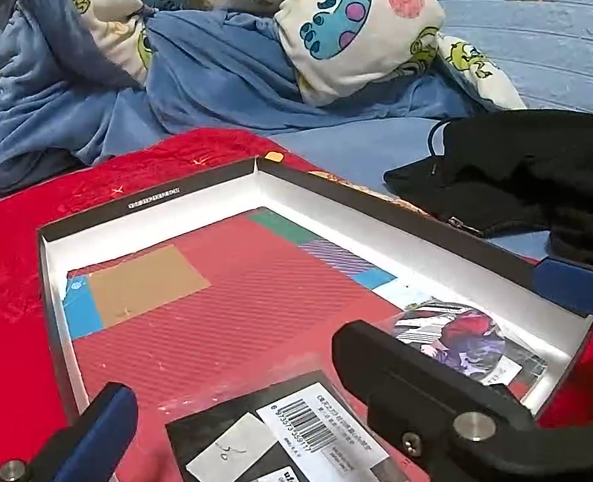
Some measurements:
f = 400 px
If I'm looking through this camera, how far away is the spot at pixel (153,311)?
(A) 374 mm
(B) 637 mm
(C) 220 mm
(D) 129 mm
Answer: (C) 220 mm
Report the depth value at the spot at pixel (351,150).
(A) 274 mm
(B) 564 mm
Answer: (B) 564 mm
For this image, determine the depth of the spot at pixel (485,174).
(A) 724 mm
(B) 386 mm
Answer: (B) 386 mm
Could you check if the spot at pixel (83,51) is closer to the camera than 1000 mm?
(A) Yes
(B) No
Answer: (A) Yes
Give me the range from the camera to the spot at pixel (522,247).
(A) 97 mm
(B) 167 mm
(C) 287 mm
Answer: (C) 287 mm
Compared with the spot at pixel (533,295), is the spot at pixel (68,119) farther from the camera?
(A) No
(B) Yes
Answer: (B) Yes
